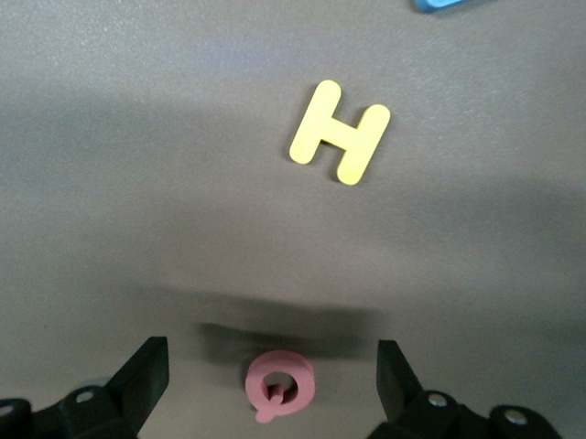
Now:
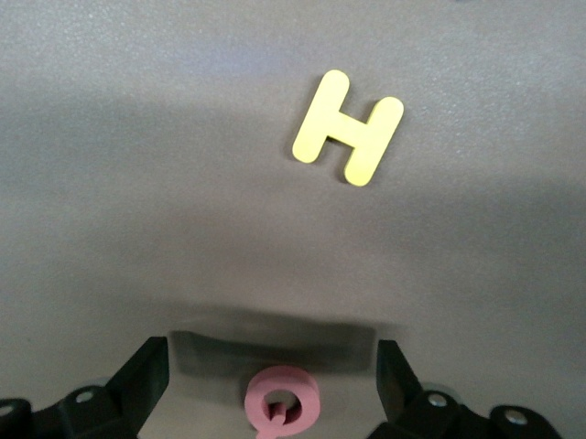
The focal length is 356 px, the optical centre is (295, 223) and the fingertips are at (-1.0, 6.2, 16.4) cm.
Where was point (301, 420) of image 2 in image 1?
[297, 400]
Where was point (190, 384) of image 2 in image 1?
[195, 367]
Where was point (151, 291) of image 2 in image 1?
[159, 281]
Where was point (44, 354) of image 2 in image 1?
[59, 340]
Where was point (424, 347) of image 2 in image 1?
[410, 332]
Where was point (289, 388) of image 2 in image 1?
[287, 371]
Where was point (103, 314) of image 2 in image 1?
[115, 303]
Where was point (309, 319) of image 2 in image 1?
[305, 307]
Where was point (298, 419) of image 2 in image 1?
[294, 399]
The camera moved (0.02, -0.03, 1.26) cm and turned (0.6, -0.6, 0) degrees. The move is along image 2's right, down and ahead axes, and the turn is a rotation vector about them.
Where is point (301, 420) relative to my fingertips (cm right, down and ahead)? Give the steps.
Match in image 1: (297, 400)
Lens distortion: small
Without the rotation = (297, 400) rotated by (-0.6, 0.6, 0) degrees = (301, 405)
Disparity in y = 405 - 420 = -15 px
Pixels from centre = 405 - 223 = 182 px
Depth = (focal length * move down - pixels from centre * move ahead) / disparity = (356 * (-0.03) - 182 * 1.26) / (-15) = (-10.68 - 229.32) / (-15) = -240 / (-15) = 16.0 cm
Right of the camera = (x - centre x) * depth / focal length = (301 - 295) * 16.0 / 356 = 0.3 cm
Down from the camera = (y - centre y) * depth / focal length = (420 - 223) * 16.0 / 356 = 8.9 cm
From the fingertips = (right, down, depth) - fingertips = (0.3, 8.9, 16.0) - (-1.0, 6.2, 16.4) = (1.3, 2.7, -0.4) cm
Would the fingertips close on that exact spot? no
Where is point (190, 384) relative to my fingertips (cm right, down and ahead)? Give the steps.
Match in image 1: (195, 367)
Lens distortion: small
Without the rotation = (195, 367) rotated by (-0.6, 0.6, 0) degrees = (199, 371)
Disparity in y = 371 - 384 = -13 px
Pixels from centre = 371 - 223 = 148 px
Depth = (focal length * move down - pixels from centre * move ahead) / disparity = (356 * (-0.03) - 148 * 1.26) / (-13) = (-10.68 - 186.48) / (-13) = -197.16 / (-13) = 15.2 cm
Right of the camera = (x - centre x) * depth / focal length = (190 - 295) * 15.2 / 356 = -4.5 cm
Down from the camera = (y - centre y) * depth / focal length = (384 - 223) * 15.2 / 356 = 6.9 cm
From the fingertips = (right, down, depth) - fingertips = (-4.5, 6.9, 15.2) - (-1.0, 6.2, 16.4) = (-3.5, 0.7, -1.2) cm
Would the fingertips close on that exact spot? maybe
